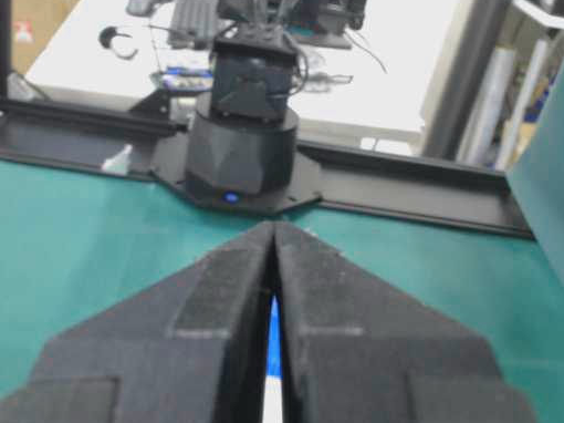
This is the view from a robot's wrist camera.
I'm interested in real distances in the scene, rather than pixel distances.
### What is the Euclidean distance between the spot at (535, 275) and the spot at (269, 214)?
Somewhere around 26.2 centimeters.

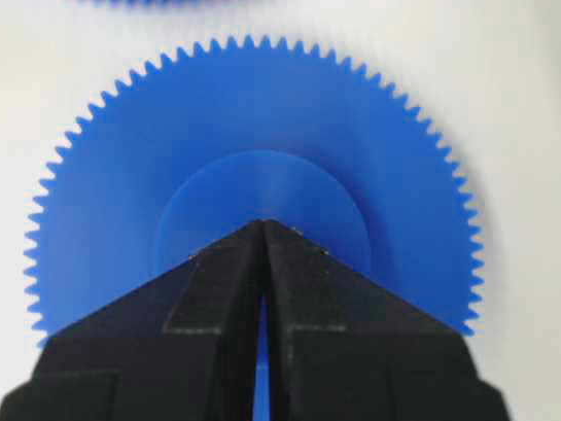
### What is the Euclidean distance between the spot at (493, 44) and the spot at (51, 206)?
Somewhere around 12.4 centimeters.

